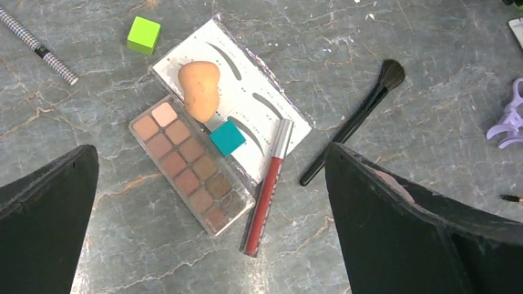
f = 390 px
### How far is the black brush at (392, 70) displaced sideways from the gripper fingers?
Right by 19.5 centimeters.

### How far apart sideways are the gripper tips and the long brown eyeshadow palette at (175, 142), and in what direction?
Left by 3.4 centimeters.

### From the tips of the fingers, how far is it to the lilac scissors at (513, 122)?
44.0 centimeters.

